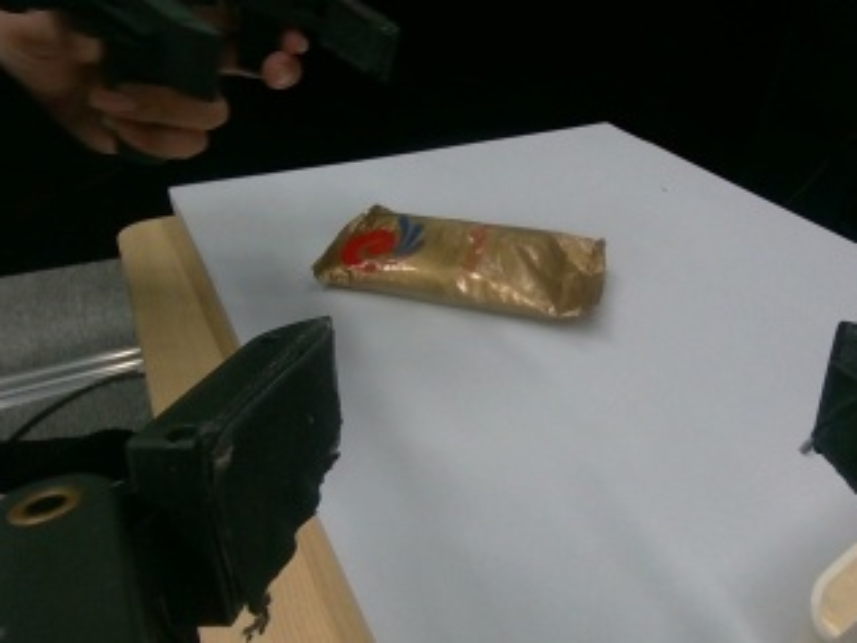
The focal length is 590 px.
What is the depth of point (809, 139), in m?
1.545
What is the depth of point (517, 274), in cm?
39.5
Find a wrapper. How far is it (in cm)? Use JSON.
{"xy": [517, 271], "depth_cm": 39.7}
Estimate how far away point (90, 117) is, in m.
0.291
